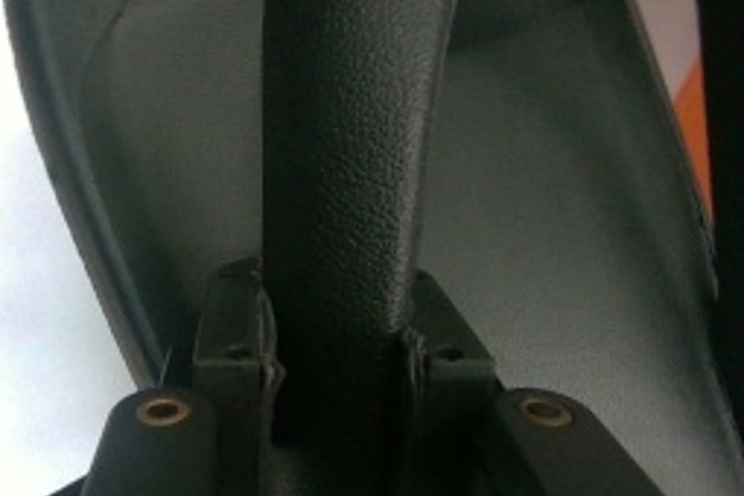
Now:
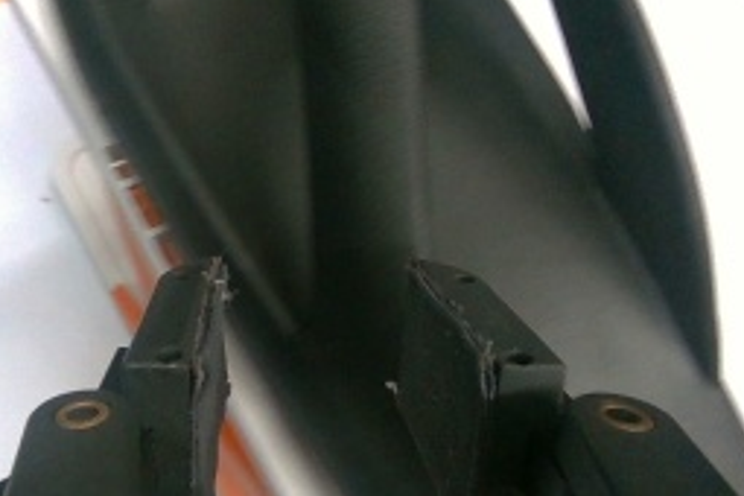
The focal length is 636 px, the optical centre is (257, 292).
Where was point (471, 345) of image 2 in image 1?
on the gripper
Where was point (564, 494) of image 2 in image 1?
on the gripper
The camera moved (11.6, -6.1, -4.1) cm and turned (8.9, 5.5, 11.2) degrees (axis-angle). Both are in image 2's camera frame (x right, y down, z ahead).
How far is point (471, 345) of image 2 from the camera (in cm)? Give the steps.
In image 1: it moves with the camera, so can't triangulate
Depth by eye ≈ 8.0 cm
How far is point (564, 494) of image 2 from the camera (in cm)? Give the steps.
In image 1: it moves with the camera, so can't triangulate
Depth by eye ≈ 7.1 cm
